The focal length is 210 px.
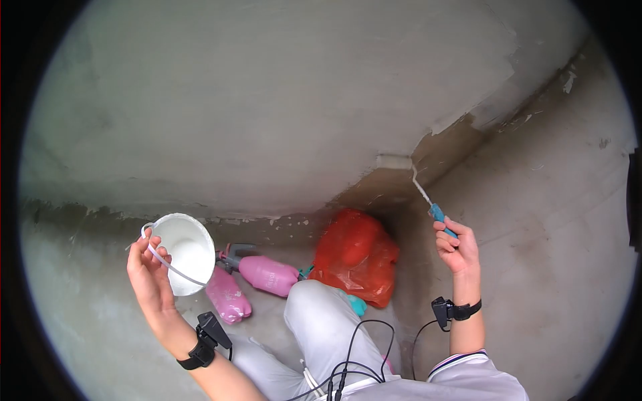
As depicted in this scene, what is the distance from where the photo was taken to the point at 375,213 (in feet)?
3.301

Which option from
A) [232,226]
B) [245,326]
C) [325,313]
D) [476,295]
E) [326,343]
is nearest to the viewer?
[476,295]

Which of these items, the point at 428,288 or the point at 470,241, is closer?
the point at 470,241

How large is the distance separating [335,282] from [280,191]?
1.392 feet

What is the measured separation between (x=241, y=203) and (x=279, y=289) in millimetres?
341

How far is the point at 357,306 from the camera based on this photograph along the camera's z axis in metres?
0.686

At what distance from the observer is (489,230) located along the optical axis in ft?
1.554

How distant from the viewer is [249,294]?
0.710 meters

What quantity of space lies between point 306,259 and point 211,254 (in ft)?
1.722

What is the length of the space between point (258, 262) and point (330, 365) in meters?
0.431

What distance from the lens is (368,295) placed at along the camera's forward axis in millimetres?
778

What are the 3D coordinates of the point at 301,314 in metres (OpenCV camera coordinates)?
(-0.085, 0.314, 0.501)

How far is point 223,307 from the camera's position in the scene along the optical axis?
541 mm

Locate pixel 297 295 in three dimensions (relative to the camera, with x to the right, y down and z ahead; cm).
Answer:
(-9.7, 27.2, 53.9)

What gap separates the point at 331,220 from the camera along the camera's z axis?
939mm

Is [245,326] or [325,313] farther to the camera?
[245,326]

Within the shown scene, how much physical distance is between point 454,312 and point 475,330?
7.1cm

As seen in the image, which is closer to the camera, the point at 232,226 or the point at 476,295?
the point at 476,295

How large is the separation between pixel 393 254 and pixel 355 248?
17.0 cm

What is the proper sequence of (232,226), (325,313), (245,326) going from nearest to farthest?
(325,313) < (245,326) < (232,226)

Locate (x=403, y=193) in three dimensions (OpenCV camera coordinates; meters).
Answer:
(0.292, -0.028, 0.797)

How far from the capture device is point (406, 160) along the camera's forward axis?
537mm

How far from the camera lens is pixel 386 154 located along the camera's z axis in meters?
0.524
